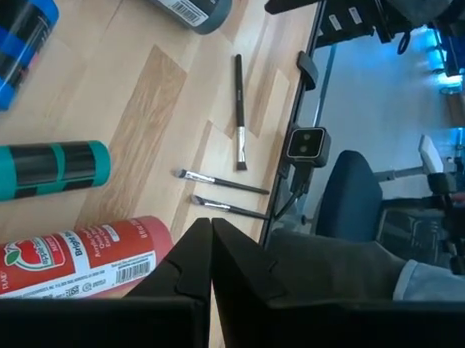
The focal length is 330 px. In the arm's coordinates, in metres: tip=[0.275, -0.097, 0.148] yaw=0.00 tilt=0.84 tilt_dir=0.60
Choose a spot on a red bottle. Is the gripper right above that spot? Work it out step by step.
Red bottle: at (56, 263)
Going straight down, the gripper lands at: (48, 213)
Error right in the picture: about -0.010 m (measured in the arm's xy plane; from this camera angle, the point appears right of the landing spot)
Error up in the picture: about -0.027 m
Picture right, in the arm's axes = (cos(yaw), sin(yaw)) = (cos(0.00), sin(0.00)) = (1.000, 0.000)
Picture up, in the arm's axes = (-sin(yaw), cos(yaw)) = (0.000, 1.000)
Move = error right * picture right + error up * picture up = -0.010 * (1.000, 0.000) + (-0.027) * (0.000, 1.000) = (-0.010, -0.027) m
Goal = tip + move = (0.275, -0.097) + (-0.010, -0.027) = (0.265, -0.124) m
Distance to move = sqrt((-0.010)^2 + (-0.027)^2) = 0.029 m
Lined up (within 0.02 m)? 0.029 >= 0.02, so no
